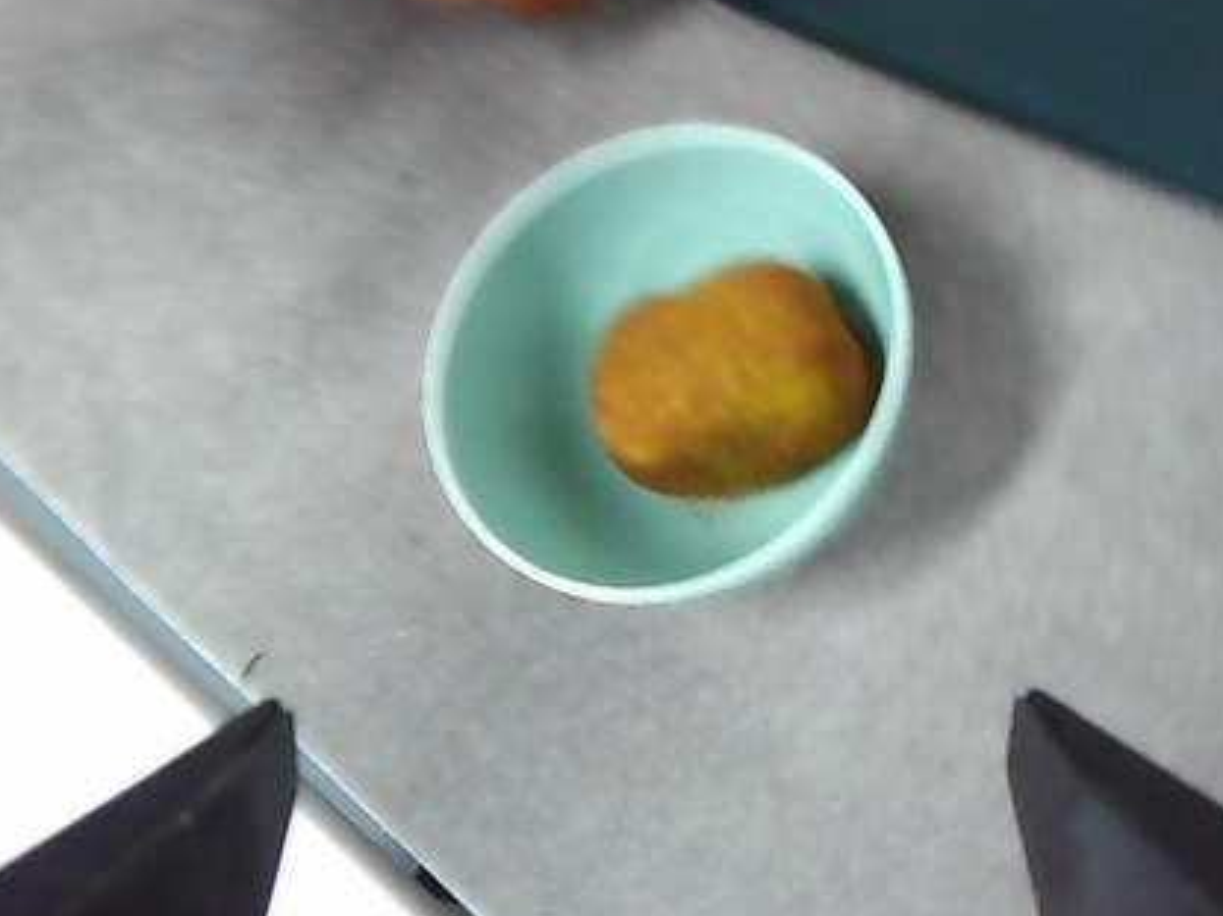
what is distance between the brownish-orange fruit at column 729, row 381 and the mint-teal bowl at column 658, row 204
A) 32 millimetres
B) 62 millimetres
B
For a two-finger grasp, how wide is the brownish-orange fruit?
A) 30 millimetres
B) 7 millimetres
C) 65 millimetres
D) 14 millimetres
C
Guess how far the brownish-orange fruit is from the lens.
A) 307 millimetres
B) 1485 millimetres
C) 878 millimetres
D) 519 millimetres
A
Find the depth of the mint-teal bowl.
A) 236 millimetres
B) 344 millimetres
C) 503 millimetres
B
